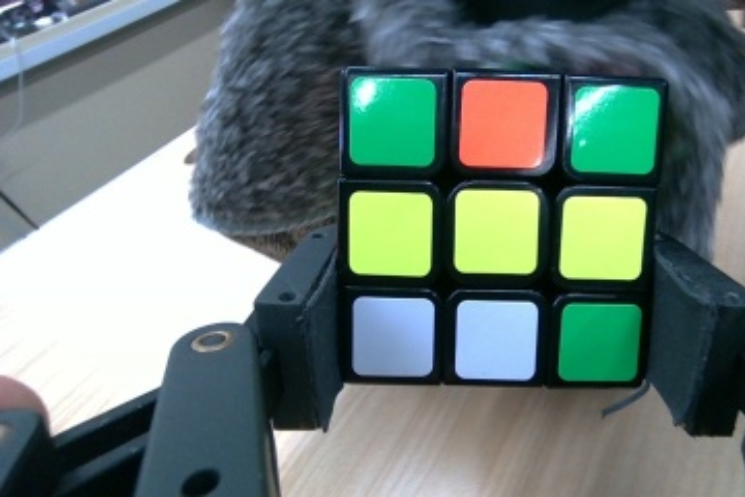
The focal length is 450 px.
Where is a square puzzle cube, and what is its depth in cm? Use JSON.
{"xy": [497, 183], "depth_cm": 8.3}
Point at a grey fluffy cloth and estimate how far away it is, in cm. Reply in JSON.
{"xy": [265, 168], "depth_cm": 12.7}
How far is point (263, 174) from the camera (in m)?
0.128
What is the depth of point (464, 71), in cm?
7.9
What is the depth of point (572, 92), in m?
0.080
